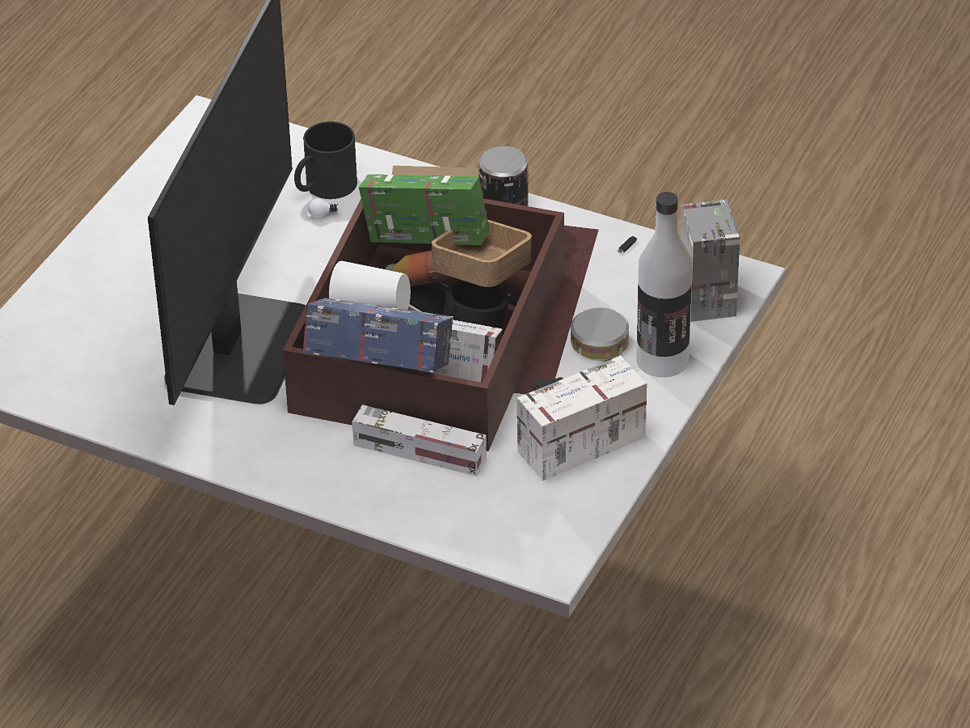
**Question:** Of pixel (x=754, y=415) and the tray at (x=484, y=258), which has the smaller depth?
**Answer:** tray at (x=484, y=258)

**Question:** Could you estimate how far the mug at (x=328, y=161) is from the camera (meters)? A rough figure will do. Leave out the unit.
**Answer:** 4.8

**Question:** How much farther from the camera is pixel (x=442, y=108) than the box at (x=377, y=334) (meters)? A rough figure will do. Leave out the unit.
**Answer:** 1.7

